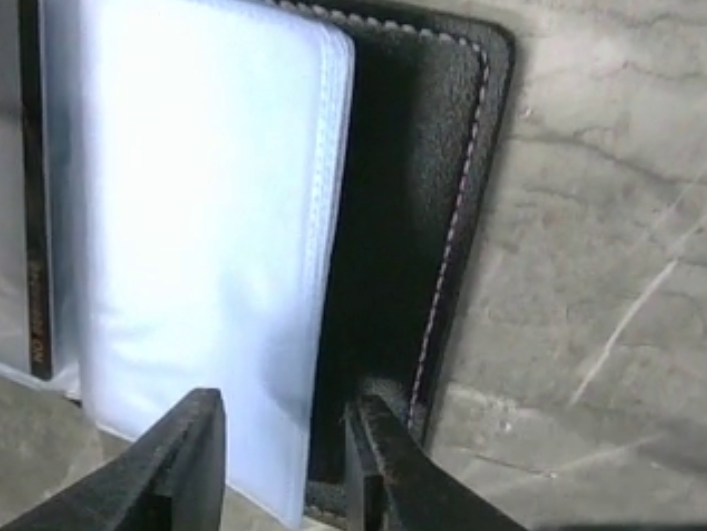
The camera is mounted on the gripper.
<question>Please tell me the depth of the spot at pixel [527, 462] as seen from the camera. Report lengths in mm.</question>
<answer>about 160 millimeters</answer>
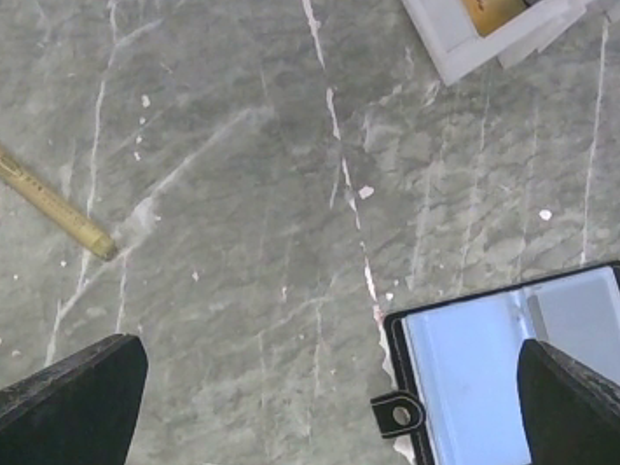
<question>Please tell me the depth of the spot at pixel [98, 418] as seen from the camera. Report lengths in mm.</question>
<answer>about 126 millimeters</answer>
